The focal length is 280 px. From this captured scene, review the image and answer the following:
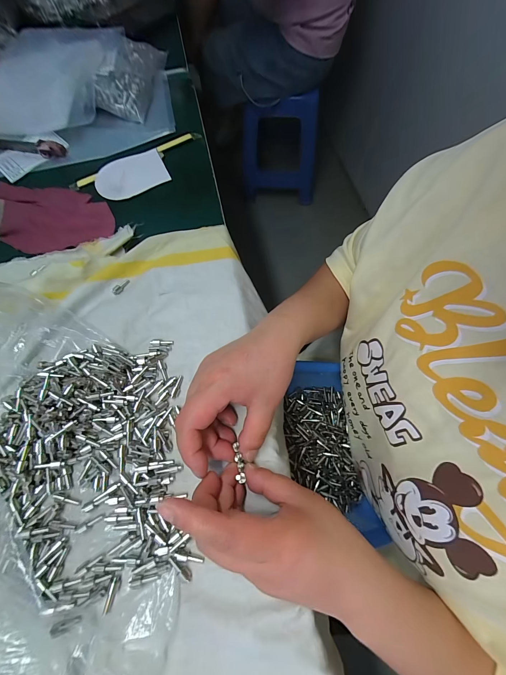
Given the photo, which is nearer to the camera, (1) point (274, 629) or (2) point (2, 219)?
(1) point (274, 629)

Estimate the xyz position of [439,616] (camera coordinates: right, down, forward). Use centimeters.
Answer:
(13.3, 19.9, 20.0)

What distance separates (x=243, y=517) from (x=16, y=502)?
0.666 feet

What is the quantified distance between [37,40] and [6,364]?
56.5cm

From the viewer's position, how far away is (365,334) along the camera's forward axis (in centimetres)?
26.6

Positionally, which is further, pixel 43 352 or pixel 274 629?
pixel 43 352

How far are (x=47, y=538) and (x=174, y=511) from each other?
14.8 cm

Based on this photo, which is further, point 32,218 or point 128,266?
point 32,218

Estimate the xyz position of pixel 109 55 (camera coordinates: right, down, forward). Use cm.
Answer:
(-22.7, -44.6, 44.3)

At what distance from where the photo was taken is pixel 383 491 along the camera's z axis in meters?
0.242

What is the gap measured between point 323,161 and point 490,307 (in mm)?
1486

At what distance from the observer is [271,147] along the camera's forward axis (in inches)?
49.51

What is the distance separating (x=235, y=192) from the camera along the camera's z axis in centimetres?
146.8

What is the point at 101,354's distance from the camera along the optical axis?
285mm

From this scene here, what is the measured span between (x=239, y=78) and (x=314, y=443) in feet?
4.094

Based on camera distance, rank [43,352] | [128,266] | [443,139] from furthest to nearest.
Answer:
[443,139] > [128,266] > [43,352]

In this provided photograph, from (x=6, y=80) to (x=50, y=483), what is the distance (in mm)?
643

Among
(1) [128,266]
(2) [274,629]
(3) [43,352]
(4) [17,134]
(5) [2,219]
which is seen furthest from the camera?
(4) [17,134]

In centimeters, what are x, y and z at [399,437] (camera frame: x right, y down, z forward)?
(11.6, 8.0, 22.3)

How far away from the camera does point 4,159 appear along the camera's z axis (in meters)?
0.412

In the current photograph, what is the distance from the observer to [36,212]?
36.3 cm

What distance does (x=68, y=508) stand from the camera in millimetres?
236

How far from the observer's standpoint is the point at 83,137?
1.402 feet
